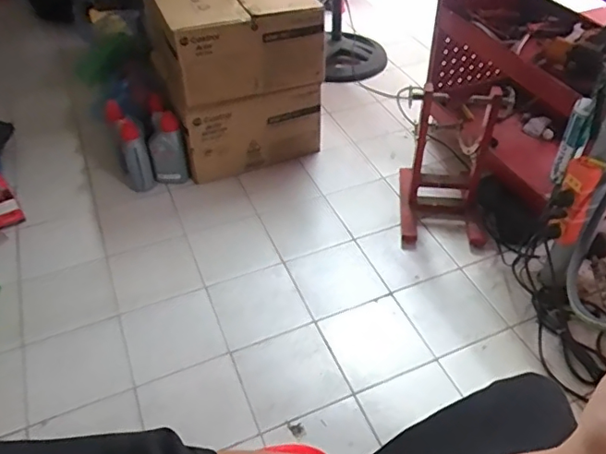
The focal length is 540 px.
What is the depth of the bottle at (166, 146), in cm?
154.0
